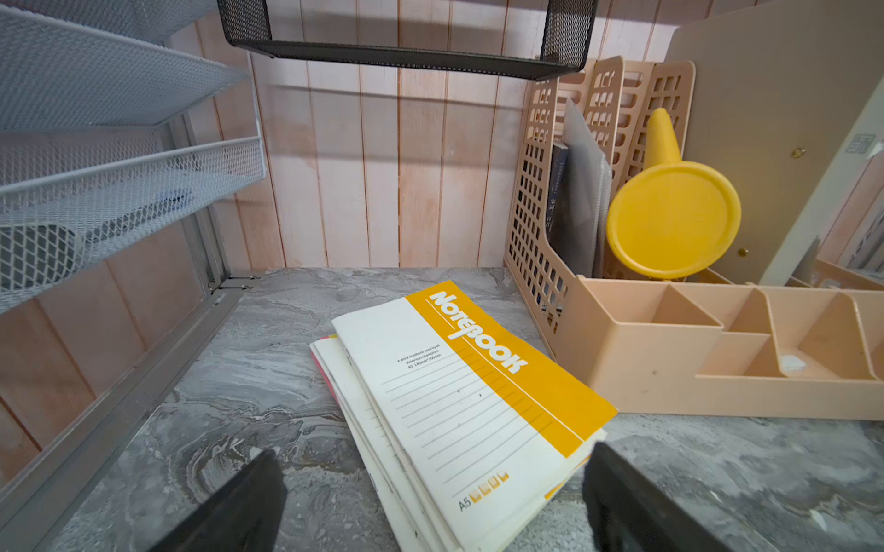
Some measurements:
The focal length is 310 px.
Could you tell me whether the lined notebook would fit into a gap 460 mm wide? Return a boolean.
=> true
